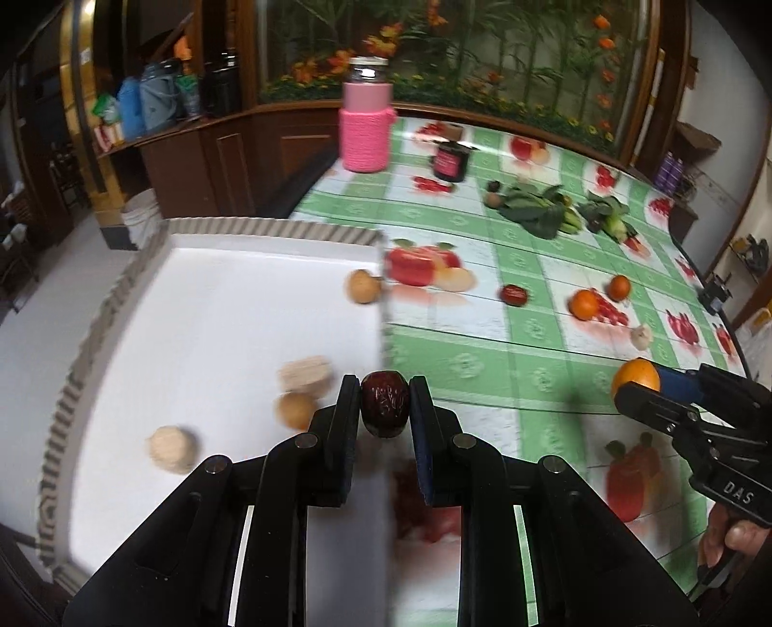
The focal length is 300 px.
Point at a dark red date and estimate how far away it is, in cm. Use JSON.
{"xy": [385, 403], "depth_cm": 11.1}
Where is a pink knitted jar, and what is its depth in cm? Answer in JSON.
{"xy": [365, 127], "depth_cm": 36.7}
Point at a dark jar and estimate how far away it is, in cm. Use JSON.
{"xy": [451, 162], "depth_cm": 40.4}
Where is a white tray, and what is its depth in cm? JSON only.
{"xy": [217, 299], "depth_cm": 22.3}
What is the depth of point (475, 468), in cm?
6.8
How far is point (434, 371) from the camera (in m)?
0.211
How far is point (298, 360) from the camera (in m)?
0.185
